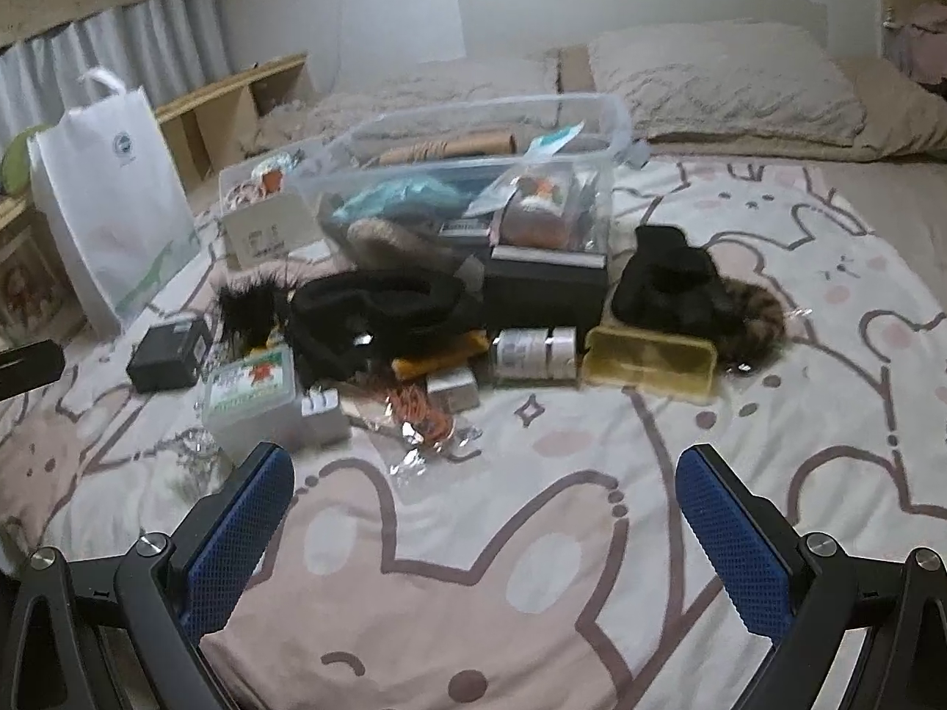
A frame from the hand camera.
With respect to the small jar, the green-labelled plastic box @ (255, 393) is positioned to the left in the frame.
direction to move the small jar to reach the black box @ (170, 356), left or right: left
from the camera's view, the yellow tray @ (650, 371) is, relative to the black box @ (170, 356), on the right.
